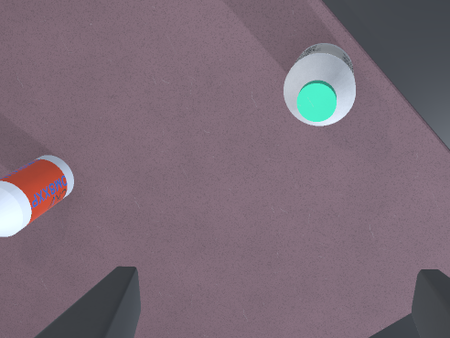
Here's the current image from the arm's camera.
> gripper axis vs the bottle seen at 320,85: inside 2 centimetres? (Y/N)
N
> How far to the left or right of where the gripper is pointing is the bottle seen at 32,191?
left: 24.8 centimetres
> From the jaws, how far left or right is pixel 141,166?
left: 14.1 centimetres
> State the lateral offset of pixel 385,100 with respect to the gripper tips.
right: 13.2 centimetres
